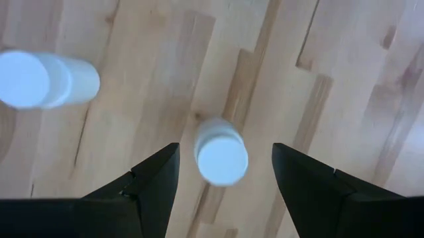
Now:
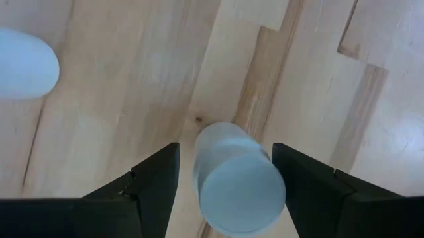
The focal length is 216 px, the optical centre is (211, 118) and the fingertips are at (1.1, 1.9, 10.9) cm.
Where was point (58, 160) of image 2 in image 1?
[98, 147]
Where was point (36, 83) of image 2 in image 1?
[84, 93]
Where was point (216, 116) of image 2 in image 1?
[210, 112]
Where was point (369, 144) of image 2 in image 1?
[321, 133]
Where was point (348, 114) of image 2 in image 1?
[304, 110]
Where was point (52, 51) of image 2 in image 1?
[95, 70]
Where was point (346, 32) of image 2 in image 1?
[302, 51]
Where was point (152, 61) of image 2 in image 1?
[163, 75]
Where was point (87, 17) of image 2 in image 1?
[118, 44]
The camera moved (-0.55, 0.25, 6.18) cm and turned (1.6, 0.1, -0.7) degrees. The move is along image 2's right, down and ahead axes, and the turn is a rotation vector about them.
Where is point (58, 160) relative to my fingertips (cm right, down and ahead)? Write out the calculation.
Same point in image 1: (98, 147)
Lens distortion: small
With the camera's turn undone = (98, 147) rotated by (-1.6, -0.1, 0.7) degrees = (97, 152)
Disparity in x = 97 - 58 = 39 px
Pixels from centre = 97 - 211 = -114 px
Depth = (focal length * move right - pixels from centre * move ahead) / disparity = (216 * (-0.55) - (-114) * 6.18) / 39 = (-118.8 - (-704.52)) / 39 = 585.72 / 39 = 15.0 cm
Right of the camera = (x - centre x) * depth / focal length = (58 - 211) * 15.0 / 216 = -10.6 cm
Down from the camera = (y - centre y) * depth / focal length = (160 - 118) * 15.0 / 216 = 2.9 cm
From the fingertips = (right, down, depth) - fingertips = (-10.6, 2.9, 15.0) - (1.1, 1.9, 10.9) = (-11.7, 1.0, 4.1) cm
Between the fingers? no
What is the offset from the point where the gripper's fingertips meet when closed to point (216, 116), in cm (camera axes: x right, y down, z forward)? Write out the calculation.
Same point in image 1: (210, 112)
Lens distortion: small
With the camera's turn undone = (210, 112) rotated by (-1.6, -0.1, 0.7) degrees = (210, 118)
Disparity in x = 210 - 216 = -6 px, too small to triangulate
Estimated depth: about 15.1 cm
Right of the camera = (x - centre x) * depth / focal length = (216 - 211) * 15.1 / 216 = 0.3 cm
Down from the camera = (y - centre y) * depth / focal length = (116 - 118) * 15.1 / 216 = -0.1 cm
From the fingertips = (right, down, depth) - fingertips = (0.3, -0.1, 15.1) - (1.1, 1.9, 10.9) = (-0.8, -2.0, 4.2) cm
Between the fingers? no
